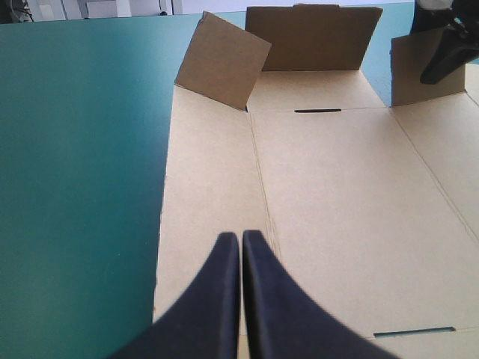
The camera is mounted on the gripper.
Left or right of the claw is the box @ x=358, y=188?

right

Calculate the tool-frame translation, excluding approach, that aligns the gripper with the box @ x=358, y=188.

12.3cm right, then 8.7cm down

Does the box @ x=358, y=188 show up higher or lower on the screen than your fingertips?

higher

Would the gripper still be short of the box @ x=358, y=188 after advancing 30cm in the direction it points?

no

